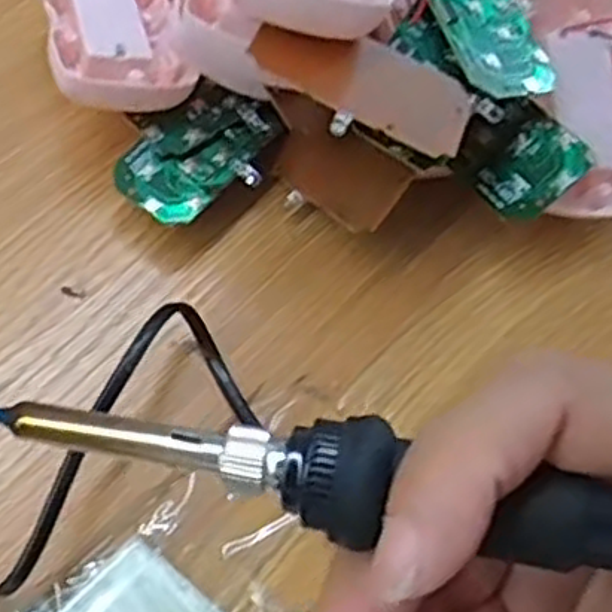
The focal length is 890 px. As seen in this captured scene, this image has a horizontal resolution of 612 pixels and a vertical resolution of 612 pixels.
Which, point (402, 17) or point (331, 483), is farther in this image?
point (402, 17)

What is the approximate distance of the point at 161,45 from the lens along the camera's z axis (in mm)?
336

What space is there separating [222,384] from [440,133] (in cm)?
11.3

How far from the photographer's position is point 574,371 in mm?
151

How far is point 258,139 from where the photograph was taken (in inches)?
13.31

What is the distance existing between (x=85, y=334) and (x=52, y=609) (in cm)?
9.5

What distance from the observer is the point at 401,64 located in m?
0.307

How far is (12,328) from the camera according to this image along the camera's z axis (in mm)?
307

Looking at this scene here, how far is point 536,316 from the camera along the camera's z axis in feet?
1.138

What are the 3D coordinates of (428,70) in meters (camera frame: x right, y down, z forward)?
(0.041, -0.081, 0.307)

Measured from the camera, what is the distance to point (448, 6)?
31.8 cm

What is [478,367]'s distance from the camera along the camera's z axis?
13.14 inches

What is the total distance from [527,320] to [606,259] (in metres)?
0.045

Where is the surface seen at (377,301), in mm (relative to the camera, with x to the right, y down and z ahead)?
(26, -2, 336)

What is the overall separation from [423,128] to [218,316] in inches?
3.81

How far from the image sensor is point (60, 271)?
0.318 meters

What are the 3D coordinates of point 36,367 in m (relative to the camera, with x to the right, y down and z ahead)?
(-0.095, 0.021, 0.304)

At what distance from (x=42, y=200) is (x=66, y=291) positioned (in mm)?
39

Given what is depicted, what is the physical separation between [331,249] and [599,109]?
116 mm
